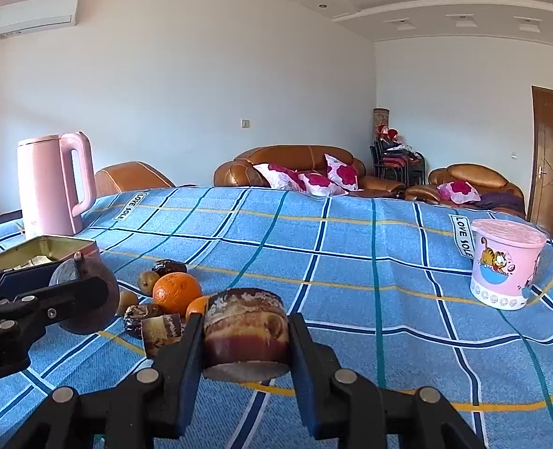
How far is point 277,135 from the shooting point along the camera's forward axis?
3.178 m

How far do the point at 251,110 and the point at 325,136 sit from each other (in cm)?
117.8

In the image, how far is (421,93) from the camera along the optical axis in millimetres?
3640

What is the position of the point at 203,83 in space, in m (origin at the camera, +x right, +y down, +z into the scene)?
(-0.670, -1.395, 2.503)

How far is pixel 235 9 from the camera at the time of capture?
97.42 inches

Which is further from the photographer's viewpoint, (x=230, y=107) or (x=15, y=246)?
(x=230, y=107)

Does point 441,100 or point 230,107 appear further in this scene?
point 441,100

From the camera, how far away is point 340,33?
3507 mm

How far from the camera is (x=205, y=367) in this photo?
0.093 m

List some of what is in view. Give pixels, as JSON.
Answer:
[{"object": "pink cartoon cup", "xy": [505, 268]}]

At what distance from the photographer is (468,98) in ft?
10.158

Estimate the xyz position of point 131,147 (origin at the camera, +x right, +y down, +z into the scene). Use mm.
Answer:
(-1233, -697, 2213)

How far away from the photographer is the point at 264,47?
111.02 inches

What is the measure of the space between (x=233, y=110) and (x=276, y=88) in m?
0.656

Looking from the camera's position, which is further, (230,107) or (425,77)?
(425,77)

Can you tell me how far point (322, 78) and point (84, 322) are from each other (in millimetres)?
3943

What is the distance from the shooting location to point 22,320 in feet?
0.257

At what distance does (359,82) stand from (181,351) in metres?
4.629
